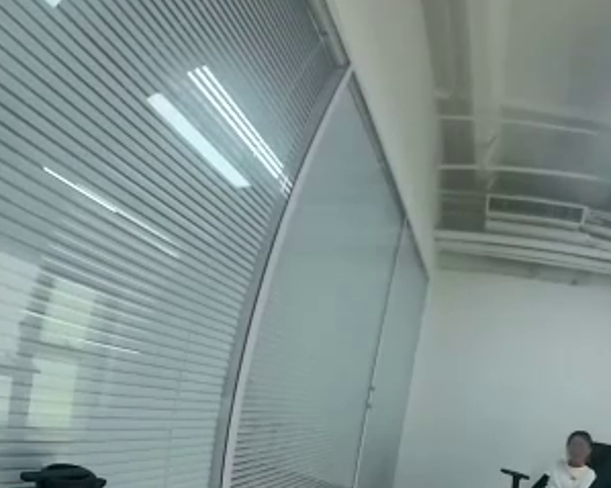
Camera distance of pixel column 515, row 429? 182.6 centimeters
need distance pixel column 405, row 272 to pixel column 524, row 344 137.5 centimeters
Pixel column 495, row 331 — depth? 234.7 centimeters
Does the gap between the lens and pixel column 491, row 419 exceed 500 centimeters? nope
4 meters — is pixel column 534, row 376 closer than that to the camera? yep
